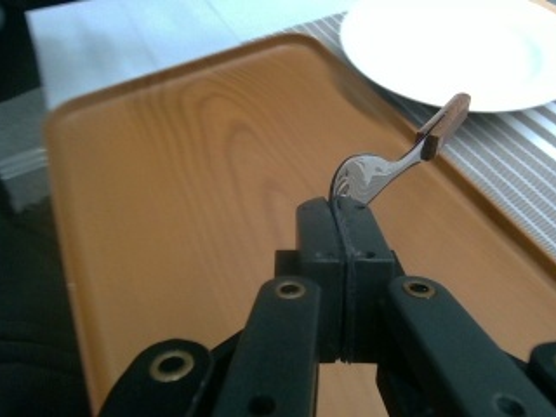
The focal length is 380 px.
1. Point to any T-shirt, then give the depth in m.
The camera can't see the T-shirt from here.
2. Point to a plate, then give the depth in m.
(466,52), 0.36 meters
